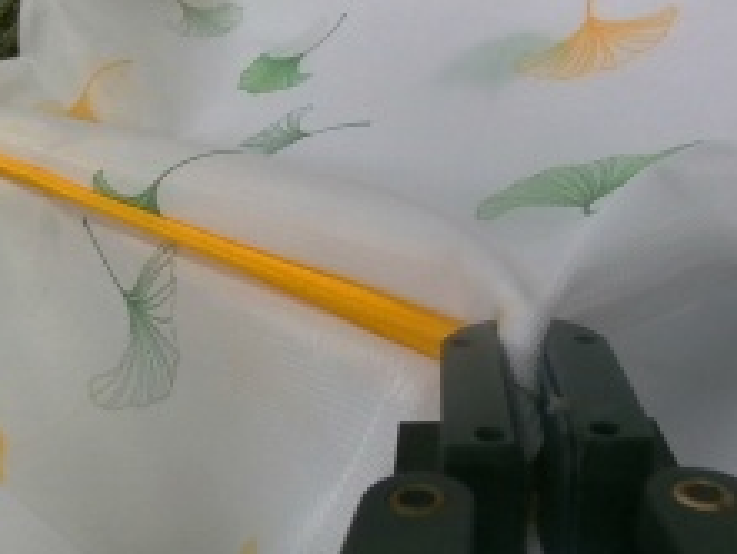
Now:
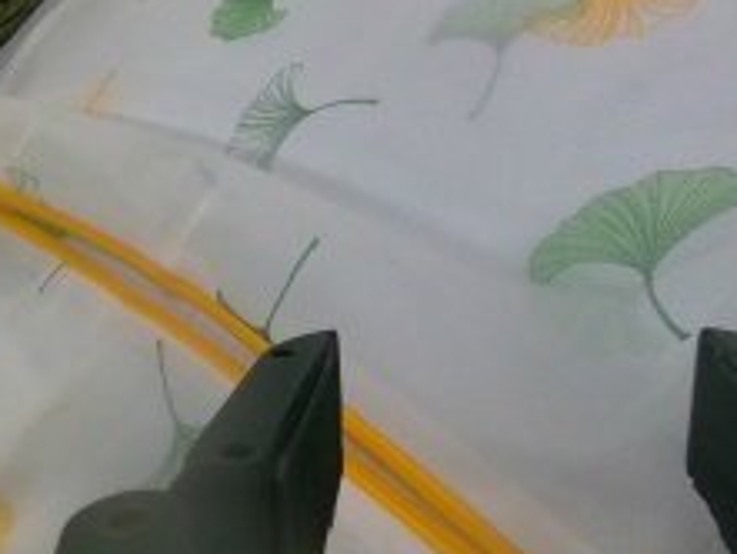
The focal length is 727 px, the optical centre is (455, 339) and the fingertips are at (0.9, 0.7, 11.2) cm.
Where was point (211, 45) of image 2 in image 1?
[238, 96]
